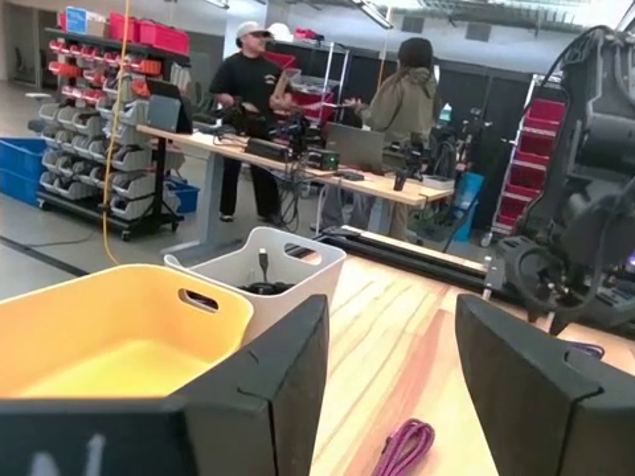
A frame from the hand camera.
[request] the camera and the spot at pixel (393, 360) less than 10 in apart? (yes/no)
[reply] No
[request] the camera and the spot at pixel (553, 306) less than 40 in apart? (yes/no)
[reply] Yes
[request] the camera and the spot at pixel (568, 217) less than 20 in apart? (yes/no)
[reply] Yes
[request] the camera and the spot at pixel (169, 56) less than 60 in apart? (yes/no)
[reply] No
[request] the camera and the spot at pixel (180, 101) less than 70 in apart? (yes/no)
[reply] No
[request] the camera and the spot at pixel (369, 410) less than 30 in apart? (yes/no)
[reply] Yes
